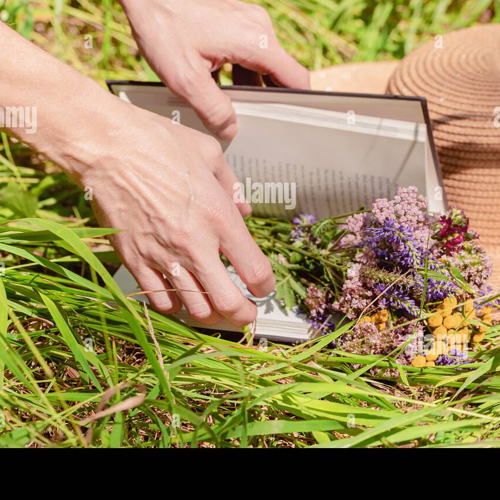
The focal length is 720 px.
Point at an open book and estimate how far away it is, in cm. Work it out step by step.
Location: (309, 161)
Edges: (111, 90), (434, 151)
Apparent size = √((434 − 111)² + (151 − 90)²) = 329 px
Physical size ≈ 20.5 cm
Depth = focal length × physical size ÷ apparent size = 720 × 20.5 ÷ 329 = 44.9 cm
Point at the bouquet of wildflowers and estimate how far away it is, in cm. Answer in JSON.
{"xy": [385, 278], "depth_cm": 39.5}
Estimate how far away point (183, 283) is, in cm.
41.3
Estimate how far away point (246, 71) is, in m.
0.484
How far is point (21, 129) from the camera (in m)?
0.403
